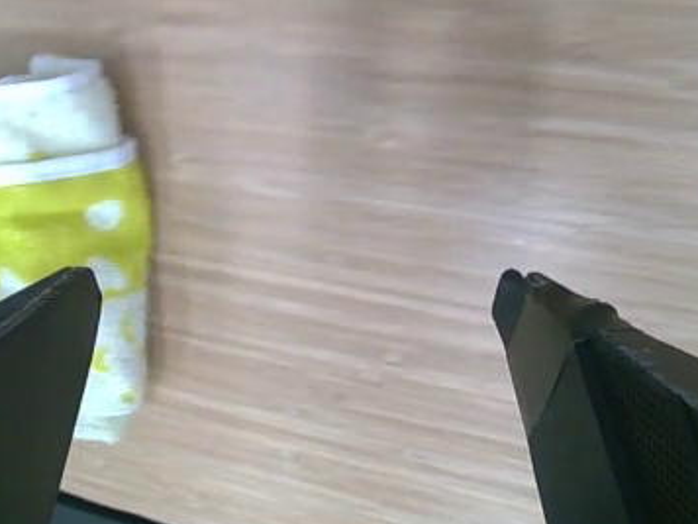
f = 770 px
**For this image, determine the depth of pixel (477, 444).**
11.2 in.

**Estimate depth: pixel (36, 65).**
11.0 in.

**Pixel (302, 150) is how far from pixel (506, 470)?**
5.3 in.

